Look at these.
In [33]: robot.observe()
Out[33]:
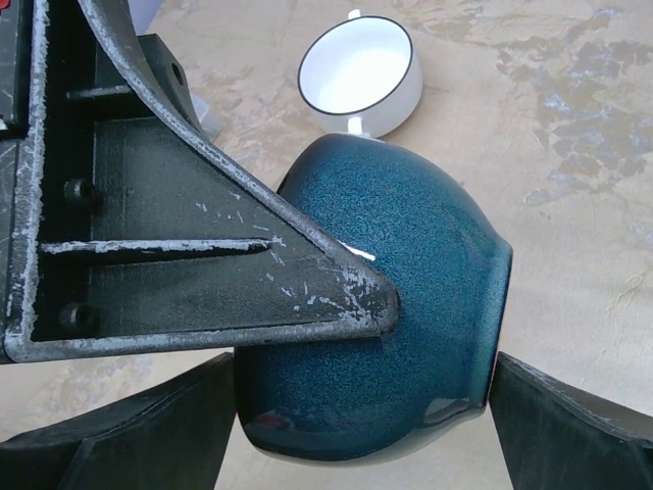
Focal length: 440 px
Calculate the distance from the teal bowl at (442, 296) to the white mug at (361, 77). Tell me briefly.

It comes to 13.8 in.

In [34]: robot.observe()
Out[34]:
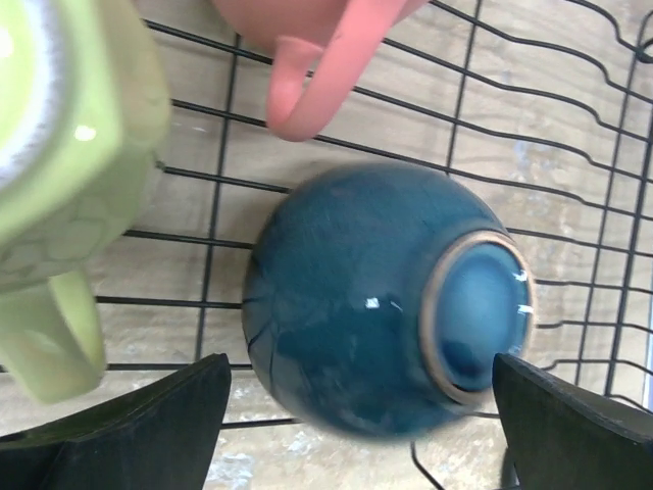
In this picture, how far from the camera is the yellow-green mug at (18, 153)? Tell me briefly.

Close to 2.4 in.

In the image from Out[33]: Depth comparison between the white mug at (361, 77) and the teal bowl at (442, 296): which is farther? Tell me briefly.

The white mug is more distant.

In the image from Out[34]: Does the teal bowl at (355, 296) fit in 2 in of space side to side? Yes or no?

No

